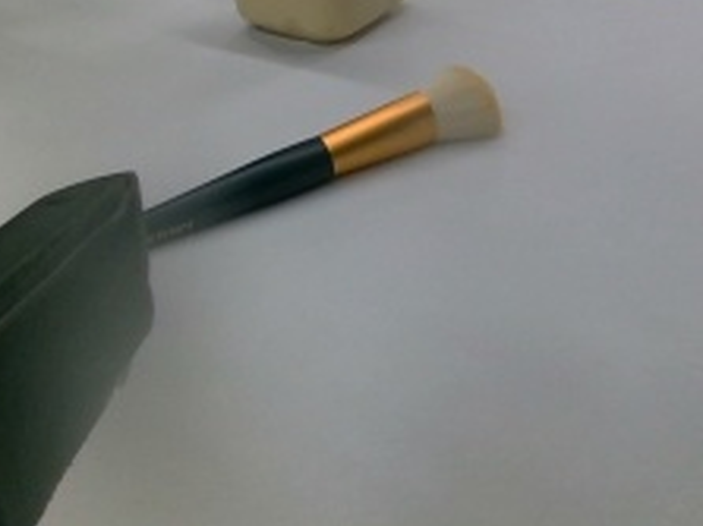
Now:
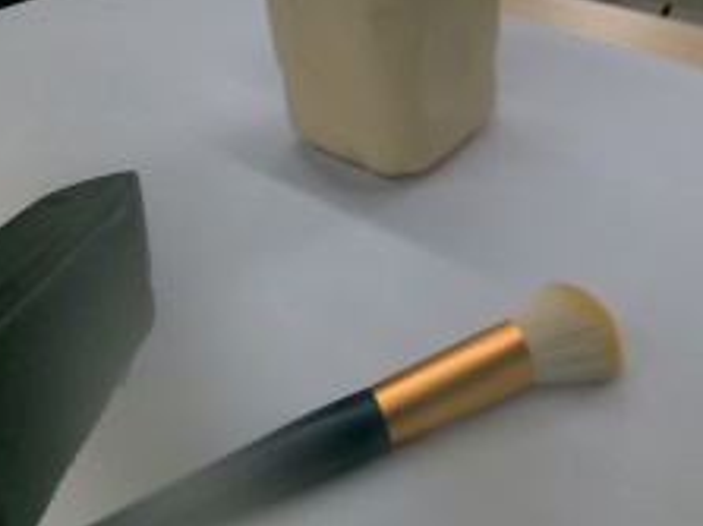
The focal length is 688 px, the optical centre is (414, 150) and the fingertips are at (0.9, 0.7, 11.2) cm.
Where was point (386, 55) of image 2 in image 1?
out of view
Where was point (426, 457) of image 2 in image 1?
[360, 187]
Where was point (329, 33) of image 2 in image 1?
out of view
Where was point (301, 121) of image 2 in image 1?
[247, 4]
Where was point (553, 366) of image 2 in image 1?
[450, 121]
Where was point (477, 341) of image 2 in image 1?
[396, 104]
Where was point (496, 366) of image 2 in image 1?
[409, 121]
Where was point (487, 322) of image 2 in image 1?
[402, 94]
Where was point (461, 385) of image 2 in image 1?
[384, 133]
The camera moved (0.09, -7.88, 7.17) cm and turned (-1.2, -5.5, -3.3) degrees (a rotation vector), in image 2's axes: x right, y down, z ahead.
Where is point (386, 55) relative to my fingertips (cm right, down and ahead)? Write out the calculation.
In image 1: out of view, so can't triangulate
Depth ≈ 25.8 cm
Right of the camera = (x − centre x) × depth ÷ focal length = (386 − 414) × 25.8 ÷ 688 = -1.1 cm
Down from the camera = (y − centre y) × depth ÷ focal length = (55 − 150) × 25.8 ÷ 688 = -3.6 cm
Offset = (right, down, depth) − fingertips = (-1.1, -3.6, 25.8) − (0.9, 0.7, 11.2) = (-2.0, -4.3, 14.6) cm
Would closing now pinch that exact spot? no
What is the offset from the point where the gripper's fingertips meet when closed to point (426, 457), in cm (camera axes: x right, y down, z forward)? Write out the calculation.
In image 1: (360, 187)
Lens distortion: small
With the camera's turn undone = (360, 187) rotated by (1.2, 5.5, 3.3) degrees = (425, 171)
Parallax in y = 171 − 457 = -286 px
Pixels from centre = 171 − 150 = 21 px
Depth = (focal length × move down − pixels from centre × move ahead) ÷ parallax = (688 × (-7.88) − 21 × 7.17) ÷ (-286) = (-5421.44 − 150.57) ÷ (-286) = -5572.01 ÷ (-286) = 19.5 cm
Right of the camera = (x − centre x) × depth ÷ focal length = (426 − 414) × 19.5 ÷ 688 = 0.3 cm
Down from the camera = (y − centre y) × depth ÷ focal length = (457 − 150) × 19.5 ÷ 688 = 8.7 cm
Offset = (right, down, depth) − fingertips = (0.3, 8.7, 19.5) − (0.9, 0.7, 11.2) = (-0.6, 8.0, 8.3) cm
Would closing now pinch that exact spot? no
